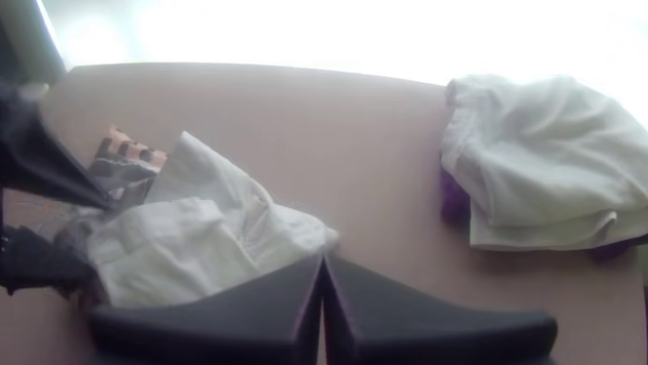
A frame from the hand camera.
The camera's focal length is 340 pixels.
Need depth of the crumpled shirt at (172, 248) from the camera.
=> ~0.205 m
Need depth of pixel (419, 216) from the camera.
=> ~0.330 m
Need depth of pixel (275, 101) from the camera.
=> ~0.470 m
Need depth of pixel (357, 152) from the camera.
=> ~0.392 m
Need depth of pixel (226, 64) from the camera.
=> ~0.559 m
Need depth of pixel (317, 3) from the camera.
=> ~0.561 m
